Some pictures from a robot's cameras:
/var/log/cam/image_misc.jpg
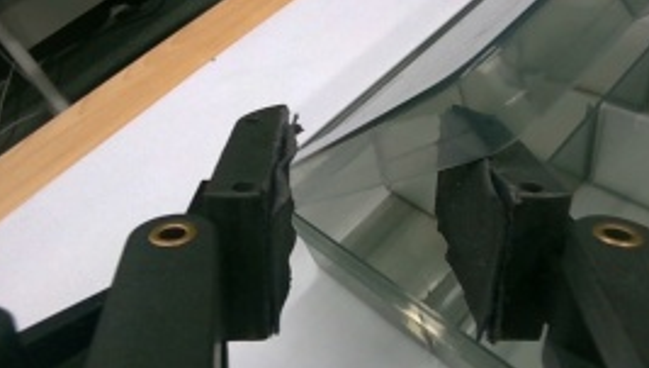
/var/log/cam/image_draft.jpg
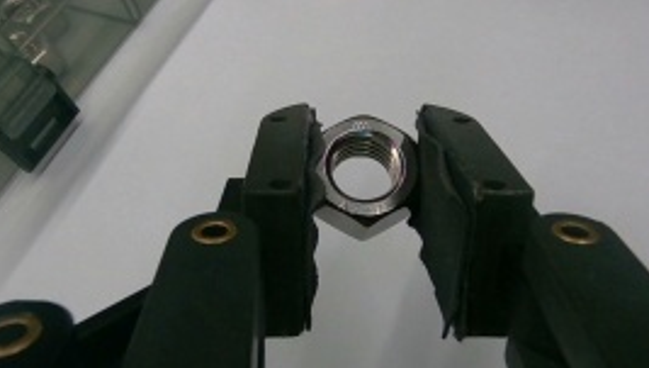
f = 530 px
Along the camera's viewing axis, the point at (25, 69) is 6.2 inches out.
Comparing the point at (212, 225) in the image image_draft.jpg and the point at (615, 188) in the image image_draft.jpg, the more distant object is the point at (615, 188) in the image image_draft.jpg.
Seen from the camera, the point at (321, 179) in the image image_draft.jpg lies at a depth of 3.9 inches.
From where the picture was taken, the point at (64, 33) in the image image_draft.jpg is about 6.8 inches away.
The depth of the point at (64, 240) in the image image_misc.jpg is 10.6 inches.
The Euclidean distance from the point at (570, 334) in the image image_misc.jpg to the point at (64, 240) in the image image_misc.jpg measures 10.1 inches.
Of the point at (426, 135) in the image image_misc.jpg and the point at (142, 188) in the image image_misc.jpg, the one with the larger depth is the point at (142, 188) in the image image_misc.jpg.
